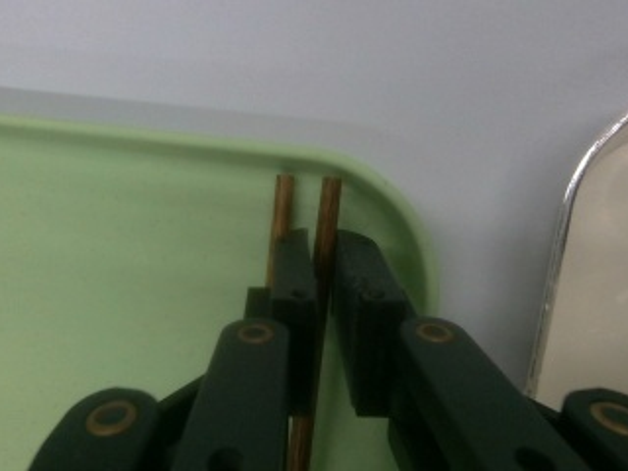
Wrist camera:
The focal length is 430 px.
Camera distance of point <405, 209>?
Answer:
11.6 cm.
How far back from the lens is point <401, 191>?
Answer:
11.9 cm.
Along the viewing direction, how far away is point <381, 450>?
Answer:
10.4 cm.
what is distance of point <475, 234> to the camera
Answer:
11.7 cm.
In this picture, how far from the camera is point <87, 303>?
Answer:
13.0 cm.
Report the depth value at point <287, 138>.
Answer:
12.1 cm.
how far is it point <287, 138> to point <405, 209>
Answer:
3.8 cm.
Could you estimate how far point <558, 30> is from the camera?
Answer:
11.2 cm.
